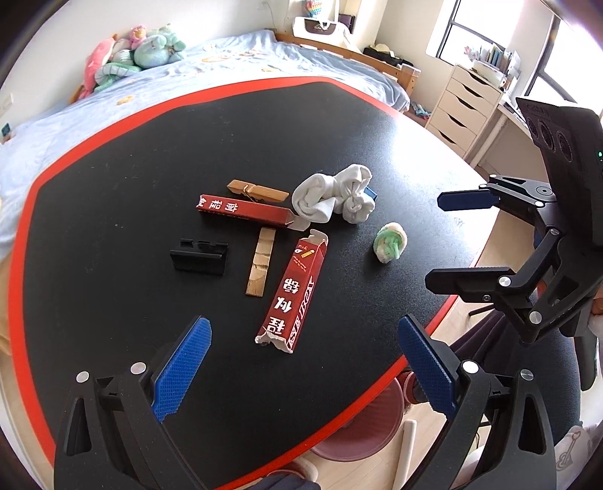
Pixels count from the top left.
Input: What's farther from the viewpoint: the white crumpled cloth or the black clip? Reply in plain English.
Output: The white crumpled cloth sits farther back.
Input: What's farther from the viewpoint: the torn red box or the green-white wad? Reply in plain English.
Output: The green-white wad sits farther back.
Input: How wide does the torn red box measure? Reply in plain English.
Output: 2.4 centimeters or so.
